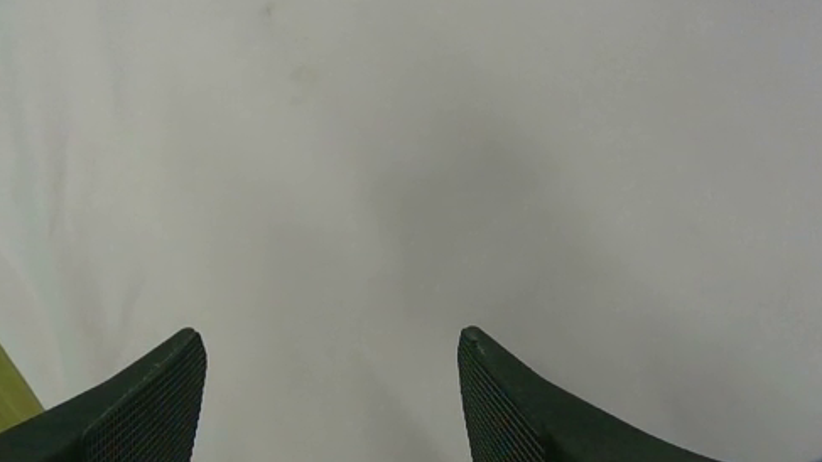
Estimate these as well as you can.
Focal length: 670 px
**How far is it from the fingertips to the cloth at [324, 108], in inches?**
4.8 in

